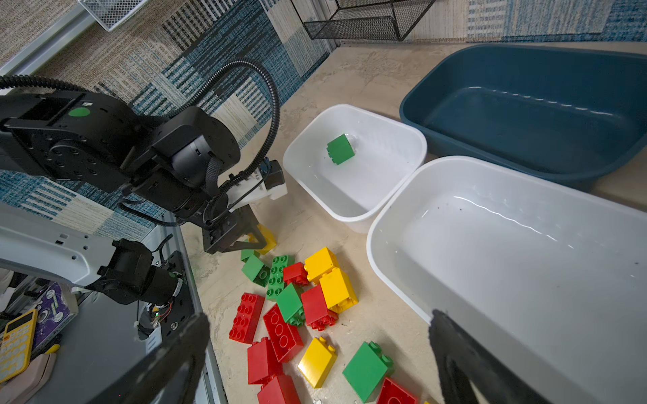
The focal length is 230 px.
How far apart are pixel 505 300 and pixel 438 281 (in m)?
0.061

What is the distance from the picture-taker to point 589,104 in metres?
0.274

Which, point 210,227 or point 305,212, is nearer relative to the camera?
point 210,227

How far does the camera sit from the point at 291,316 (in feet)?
0.993

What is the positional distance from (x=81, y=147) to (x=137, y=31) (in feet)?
1.622

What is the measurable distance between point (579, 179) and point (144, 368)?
12.44 inches

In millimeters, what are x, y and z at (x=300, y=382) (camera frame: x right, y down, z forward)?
(-24, 216, 284)

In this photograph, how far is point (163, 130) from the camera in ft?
0.786

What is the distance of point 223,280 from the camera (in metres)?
0.443

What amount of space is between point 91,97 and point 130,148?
0.060 m

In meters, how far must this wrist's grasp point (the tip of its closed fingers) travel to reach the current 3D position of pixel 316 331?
0.244

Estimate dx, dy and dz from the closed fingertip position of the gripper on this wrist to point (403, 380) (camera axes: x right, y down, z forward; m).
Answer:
(0.089, 0.130, 0.145)

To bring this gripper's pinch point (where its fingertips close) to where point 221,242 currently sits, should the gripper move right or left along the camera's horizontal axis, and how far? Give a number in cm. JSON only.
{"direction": "left", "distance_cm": 13.7}

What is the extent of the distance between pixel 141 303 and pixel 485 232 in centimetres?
68.5

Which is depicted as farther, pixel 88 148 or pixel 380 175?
pixel 380 175

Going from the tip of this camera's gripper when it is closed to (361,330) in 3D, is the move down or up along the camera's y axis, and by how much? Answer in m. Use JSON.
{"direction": "down", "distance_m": 0.103}

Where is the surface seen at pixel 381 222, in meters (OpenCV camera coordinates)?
(0.075, 0.027, 0.277)

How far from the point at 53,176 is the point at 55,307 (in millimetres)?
686

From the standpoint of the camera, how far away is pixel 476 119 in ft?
1.149

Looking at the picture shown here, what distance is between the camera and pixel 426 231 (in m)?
0.300

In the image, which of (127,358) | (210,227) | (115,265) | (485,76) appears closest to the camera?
(210,227)

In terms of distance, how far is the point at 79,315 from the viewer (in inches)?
24.89

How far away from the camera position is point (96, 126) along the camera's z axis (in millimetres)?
215

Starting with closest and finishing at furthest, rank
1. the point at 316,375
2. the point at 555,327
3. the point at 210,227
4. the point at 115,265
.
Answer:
1. the point at 555,327
2. the point at 316,375
3. the point at 210,227
4. the point at 115,265

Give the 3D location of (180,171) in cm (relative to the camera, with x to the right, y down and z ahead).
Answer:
(-15.4, -2.8, 25.2)

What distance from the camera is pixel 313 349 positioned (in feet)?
0.926

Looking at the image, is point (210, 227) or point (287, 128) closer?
point (210, 227)
